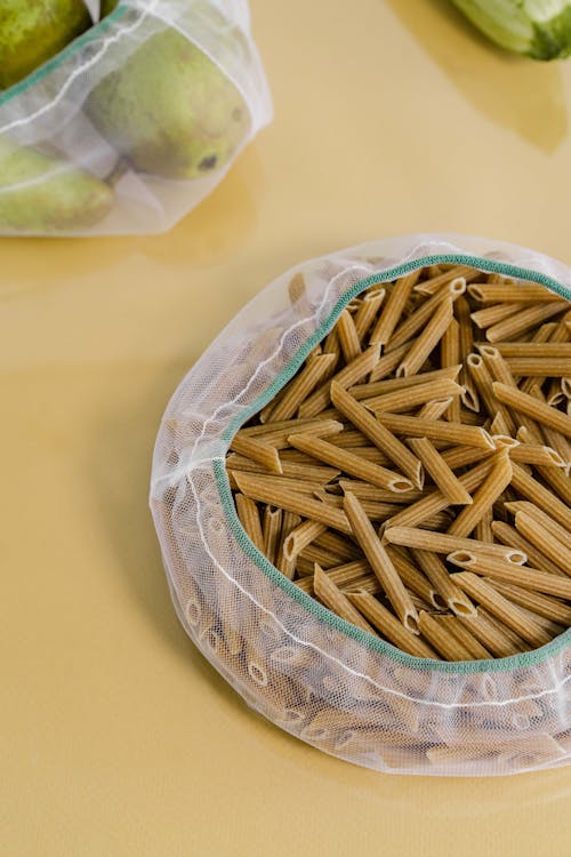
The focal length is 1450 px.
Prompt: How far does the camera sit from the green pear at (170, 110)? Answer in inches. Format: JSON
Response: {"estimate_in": 22.9}

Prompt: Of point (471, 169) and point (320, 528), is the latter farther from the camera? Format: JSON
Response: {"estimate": false}

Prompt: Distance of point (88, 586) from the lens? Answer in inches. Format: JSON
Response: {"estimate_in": 21.2}

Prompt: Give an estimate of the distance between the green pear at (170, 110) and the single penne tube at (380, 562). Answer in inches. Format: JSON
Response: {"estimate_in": 8.1}

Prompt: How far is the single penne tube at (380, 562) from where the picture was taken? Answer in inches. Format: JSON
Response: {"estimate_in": 19.9}

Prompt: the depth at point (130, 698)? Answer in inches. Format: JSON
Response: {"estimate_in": 20.4}

